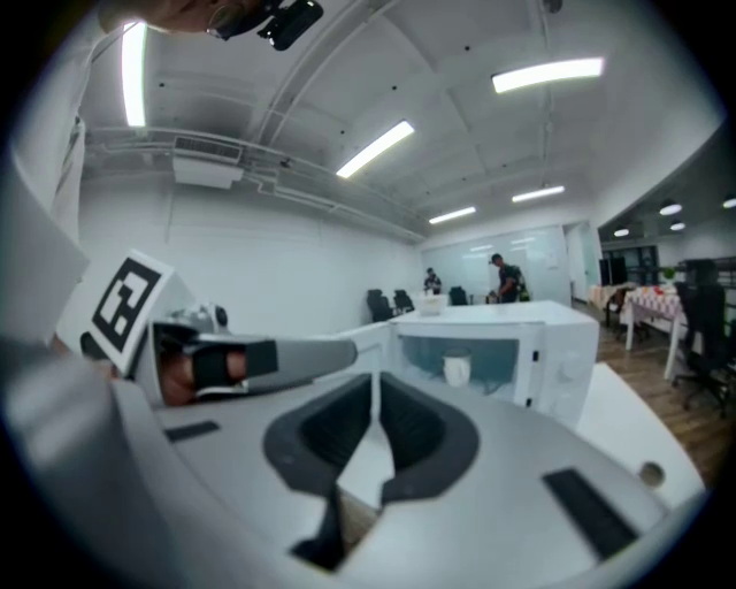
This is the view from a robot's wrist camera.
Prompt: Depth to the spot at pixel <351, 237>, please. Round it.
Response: Roughly 13 feet.

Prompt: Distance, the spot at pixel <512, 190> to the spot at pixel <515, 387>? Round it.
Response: Roughly 19 feet.

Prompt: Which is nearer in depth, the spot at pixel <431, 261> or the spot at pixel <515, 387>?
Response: The spot at pixel <515, 387>.

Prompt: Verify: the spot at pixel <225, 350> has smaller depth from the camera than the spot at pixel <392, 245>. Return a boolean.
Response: True

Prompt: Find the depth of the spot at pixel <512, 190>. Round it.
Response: Roughly 12 feet.

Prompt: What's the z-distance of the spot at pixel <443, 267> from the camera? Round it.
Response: Roughly 18 feet.

